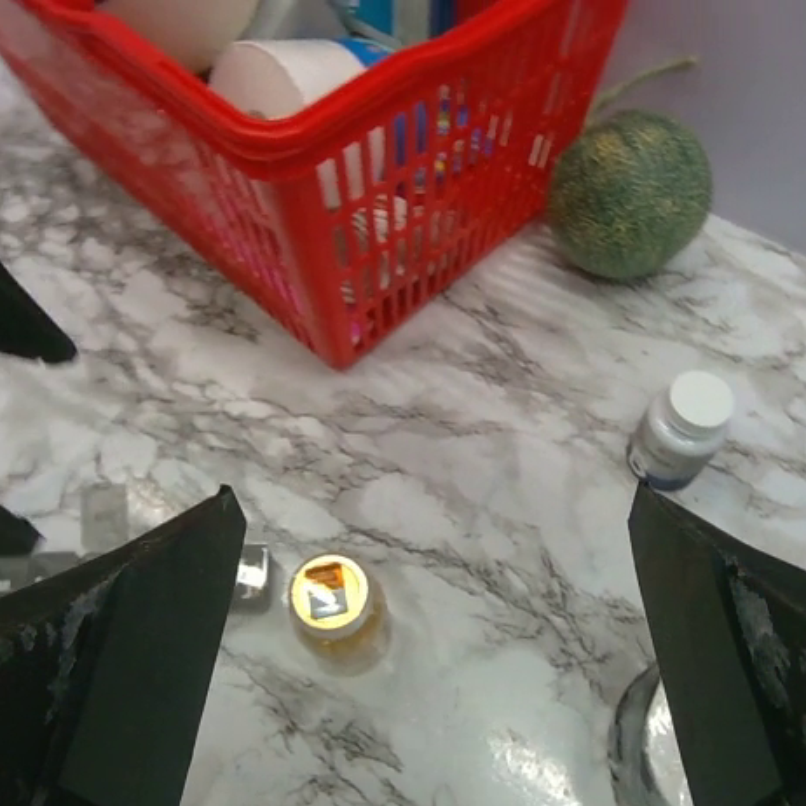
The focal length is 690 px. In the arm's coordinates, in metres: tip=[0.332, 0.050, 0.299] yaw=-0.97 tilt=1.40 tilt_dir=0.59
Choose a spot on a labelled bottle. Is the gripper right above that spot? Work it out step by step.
Labelled bottle: at (679, 435)
Spot straight below the gripper: (430, 704)
Error right in the picture: about 0.147 m
Error up in the picture: about 0.140 m
Picture right, in the arm's axes = (cos(yaw), sin(yaw)) = (cos(-0.97), sin(-0.97)) = (0.565, -0.825)
Picture up, in the arm's axes = (-sin(yaw), cos(yaw)) = (0.825, 0.565)
Move = error right * picture right + error up * picture up = 0.147 * (0.565, -0.825) + 0.140 * (0.825, 0.565) = (0.199, -0.042) m
Goal = tip + move = (0.332, 0.050) + (0.199, -0.042) = (0.531, 0.008) m
Distance to move = sqrt(0.199^2 + (-0.042)^2) = 0.203 m
Lined up (within 0.02 m)? 0.203 >= 0.02, so no
